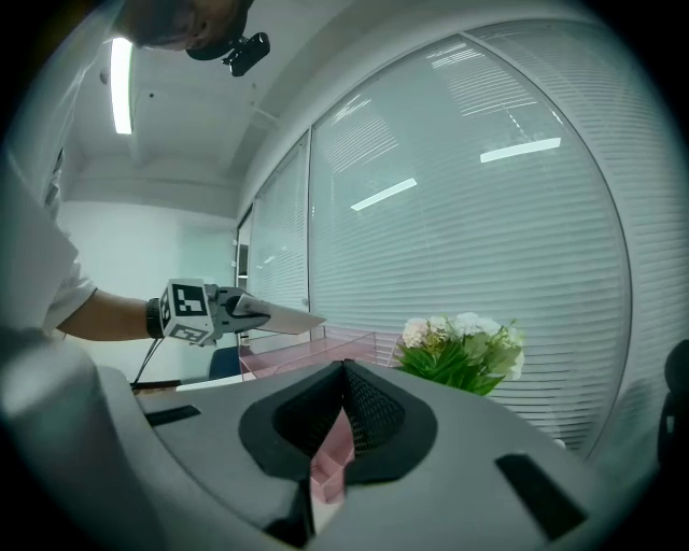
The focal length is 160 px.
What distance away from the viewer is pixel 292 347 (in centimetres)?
47.6

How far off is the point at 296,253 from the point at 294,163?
801mm

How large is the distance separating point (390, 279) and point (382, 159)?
461 mm

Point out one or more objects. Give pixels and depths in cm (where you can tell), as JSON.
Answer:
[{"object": "organizer", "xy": [323, 347]}, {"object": "notebook", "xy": [281, 318], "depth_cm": 33.6}]

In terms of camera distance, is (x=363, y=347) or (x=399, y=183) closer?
(x=363, y=347)

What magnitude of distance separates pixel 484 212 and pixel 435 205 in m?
0.137

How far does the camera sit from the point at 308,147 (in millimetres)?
946

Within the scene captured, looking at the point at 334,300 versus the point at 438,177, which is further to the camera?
the point at 334,300

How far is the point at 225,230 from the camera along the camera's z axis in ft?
7.441

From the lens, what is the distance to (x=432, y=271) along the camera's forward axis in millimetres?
408

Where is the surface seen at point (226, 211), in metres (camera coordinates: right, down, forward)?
(-2.029, -1.087, 2.330)

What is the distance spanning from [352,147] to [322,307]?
2.507ft

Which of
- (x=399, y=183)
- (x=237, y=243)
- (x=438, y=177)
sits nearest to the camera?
(x=438, y=177)

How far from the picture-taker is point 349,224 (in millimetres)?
636

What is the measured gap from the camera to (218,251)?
213.0 cm

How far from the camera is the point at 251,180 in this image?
2.051 m

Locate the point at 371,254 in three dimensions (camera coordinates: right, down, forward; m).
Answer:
(0.093, -0.069, 0.550)

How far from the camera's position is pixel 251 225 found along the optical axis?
5.564 ft
